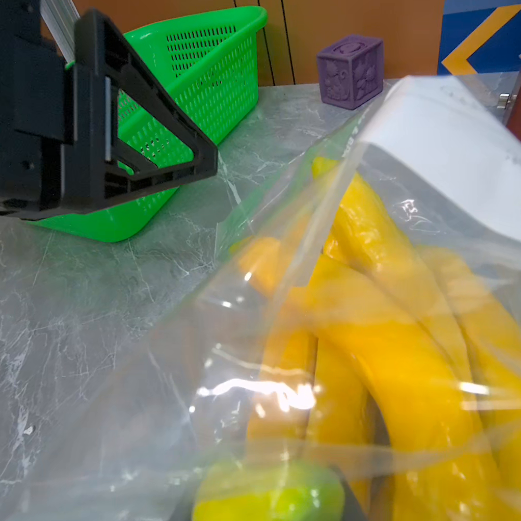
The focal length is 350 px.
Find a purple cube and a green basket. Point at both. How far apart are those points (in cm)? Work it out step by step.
Purple cube: pixel (350, 62), depth ≈ 39.5 cm
Green basket: pixel (205, 79), depth ≈ 37.6 cm
Offset in the image plane ≈ 16.3 cm
Depth offset = 39.5 - 37.6 = 1.9 cm
Distance = sqrt(offset in the image plane^2 + depth offset^2) = sqrt(16.3^2 + 1.9^2) = 16.4 cm
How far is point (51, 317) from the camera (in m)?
0.312
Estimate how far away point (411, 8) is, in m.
0.431
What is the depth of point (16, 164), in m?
0.118
